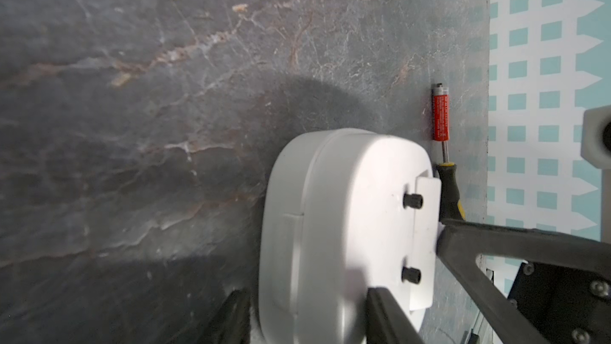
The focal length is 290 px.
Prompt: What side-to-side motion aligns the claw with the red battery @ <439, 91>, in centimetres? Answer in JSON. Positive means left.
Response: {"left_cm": -12.9}

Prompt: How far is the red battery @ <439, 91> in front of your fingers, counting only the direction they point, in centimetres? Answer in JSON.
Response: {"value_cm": 20.0}

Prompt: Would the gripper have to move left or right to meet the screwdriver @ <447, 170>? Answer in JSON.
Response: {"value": "right"}

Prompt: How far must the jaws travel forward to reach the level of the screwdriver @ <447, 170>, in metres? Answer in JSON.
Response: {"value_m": 0.177}

